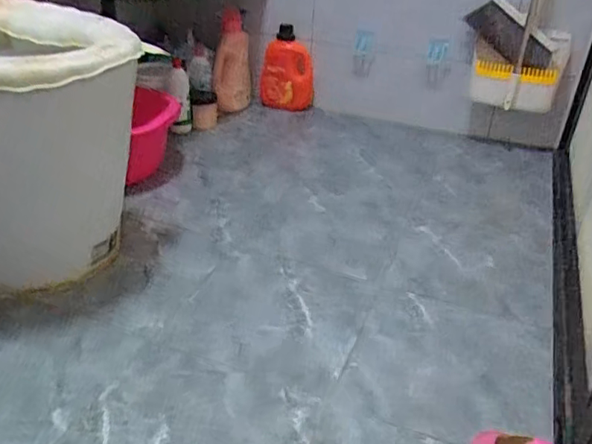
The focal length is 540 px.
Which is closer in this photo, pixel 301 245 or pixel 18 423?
pixel 18 423

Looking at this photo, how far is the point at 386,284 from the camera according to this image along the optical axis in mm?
995

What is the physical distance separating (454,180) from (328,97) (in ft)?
1.714

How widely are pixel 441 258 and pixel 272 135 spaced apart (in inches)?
26.17

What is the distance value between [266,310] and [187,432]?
0.259 meters

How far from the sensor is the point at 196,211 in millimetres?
1164

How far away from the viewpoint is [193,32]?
4.966 feet

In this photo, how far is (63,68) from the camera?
67.1cm

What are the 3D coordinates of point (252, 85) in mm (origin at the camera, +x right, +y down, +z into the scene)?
(-130, -410, 1613)

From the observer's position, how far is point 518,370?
2.703ft

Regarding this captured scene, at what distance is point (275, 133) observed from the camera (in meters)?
1.550

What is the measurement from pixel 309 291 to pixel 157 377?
0.300 metres

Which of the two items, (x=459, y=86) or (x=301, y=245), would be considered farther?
(x=459, y=86)

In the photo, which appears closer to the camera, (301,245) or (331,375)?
(331,375)

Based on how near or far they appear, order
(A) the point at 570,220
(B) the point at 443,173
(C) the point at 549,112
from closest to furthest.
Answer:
(A) the point at 570,220 → (B) the point at 443,173 → (C) the point at 549,112

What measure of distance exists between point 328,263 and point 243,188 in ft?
1.095

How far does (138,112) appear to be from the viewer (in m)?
1.343

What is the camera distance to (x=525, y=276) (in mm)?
1053

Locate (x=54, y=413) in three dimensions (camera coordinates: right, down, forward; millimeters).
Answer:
(-323, 257, 719)

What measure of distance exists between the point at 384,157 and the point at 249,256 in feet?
1.922

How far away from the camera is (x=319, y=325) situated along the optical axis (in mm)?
892

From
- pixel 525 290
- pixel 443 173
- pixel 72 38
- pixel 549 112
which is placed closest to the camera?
pixel 72 38

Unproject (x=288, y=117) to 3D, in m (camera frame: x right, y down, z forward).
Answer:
(-0.023, -0.322, 1.655)
